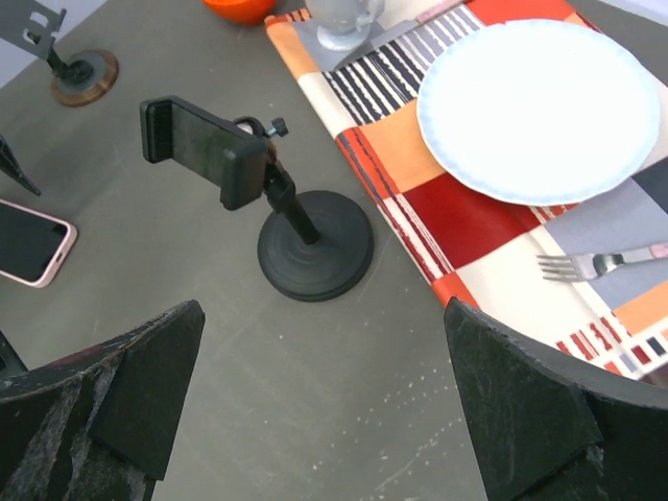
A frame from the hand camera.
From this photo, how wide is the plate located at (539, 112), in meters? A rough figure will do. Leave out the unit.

0.21

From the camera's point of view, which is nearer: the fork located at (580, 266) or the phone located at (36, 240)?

fork

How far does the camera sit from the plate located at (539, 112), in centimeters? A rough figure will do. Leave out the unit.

40

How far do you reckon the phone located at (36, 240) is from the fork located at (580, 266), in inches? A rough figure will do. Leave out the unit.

22

